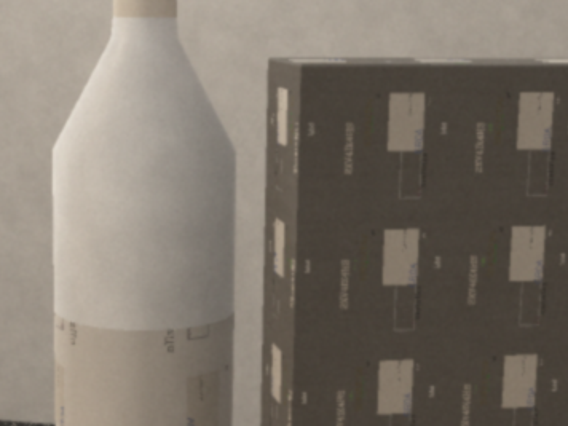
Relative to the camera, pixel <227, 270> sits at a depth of 62.4 cm.
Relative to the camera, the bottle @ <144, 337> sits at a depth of 60.0 cm.
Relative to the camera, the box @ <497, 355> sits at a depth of 57.4 cm.
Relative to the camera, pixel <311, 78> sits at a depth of 53.3 cm.
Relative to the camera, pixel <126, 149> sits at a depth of 58.9 cm.
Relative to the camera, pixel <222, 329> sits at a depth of 62.4 cm.
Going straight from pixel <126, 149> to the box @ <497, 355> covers 18.6 cm.
